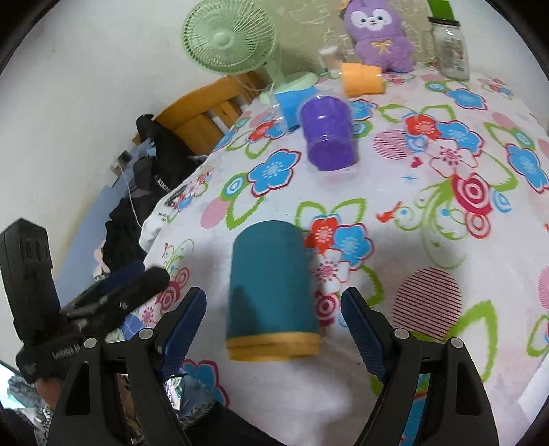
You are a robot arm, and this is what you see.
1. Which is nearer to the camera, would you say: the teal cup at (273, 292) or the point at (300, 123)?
The teal cup at (273, 292).
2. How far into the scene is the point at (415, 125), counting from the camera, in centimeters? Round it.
21 centimeters.
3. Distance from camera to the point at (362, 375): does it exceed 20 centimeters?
No.
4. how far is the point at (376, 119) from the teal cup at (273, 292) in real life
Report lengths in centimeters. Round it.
28 centimeters.
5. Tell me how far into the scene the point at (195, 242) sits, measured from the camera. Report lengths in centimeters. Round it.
30 centimeters.
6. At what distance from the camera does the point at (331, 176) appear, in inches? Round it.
9 inches.
